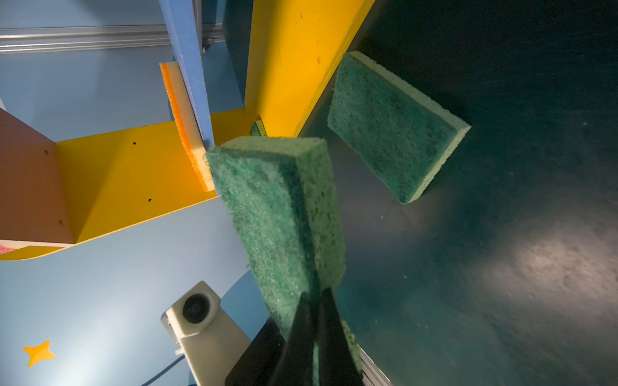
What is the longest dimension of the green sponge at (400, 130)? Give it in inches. 4.5
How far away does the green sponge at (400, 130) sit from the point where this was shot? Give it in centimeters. 15.9
